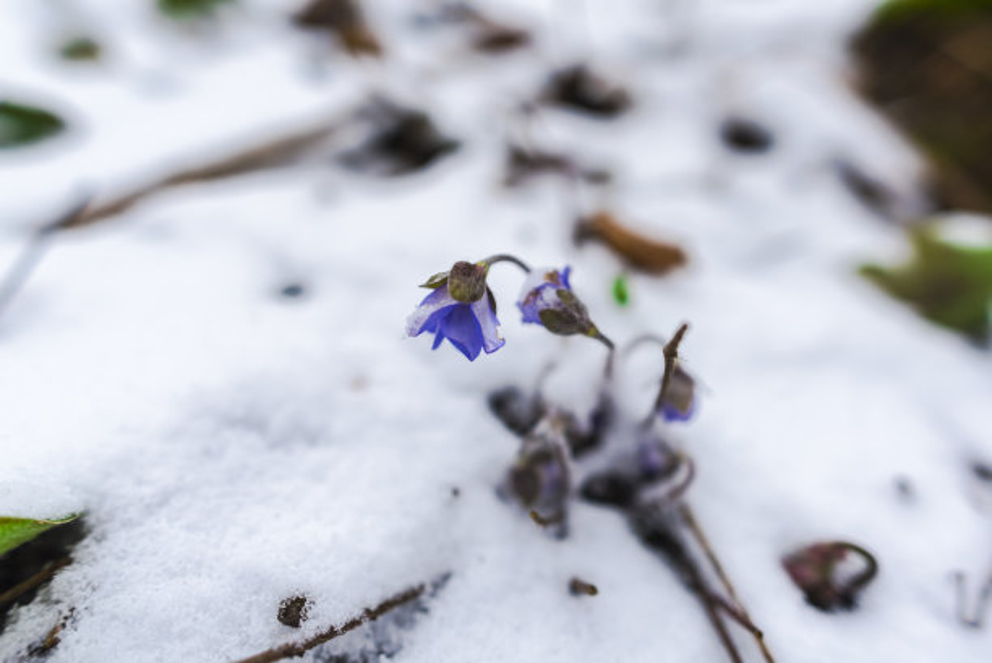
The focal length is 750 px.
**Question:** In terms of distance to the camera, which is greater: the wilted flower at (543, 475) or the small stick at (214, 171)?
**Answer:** The small stick lies farther out.

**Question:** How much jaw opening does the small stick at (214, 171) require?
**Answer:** I'd say 0.5 cm.

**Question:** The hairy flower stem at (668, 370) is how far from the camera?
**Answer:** 12.5 cm or so.

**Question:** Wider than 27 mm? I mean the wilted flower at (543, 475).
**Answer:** No

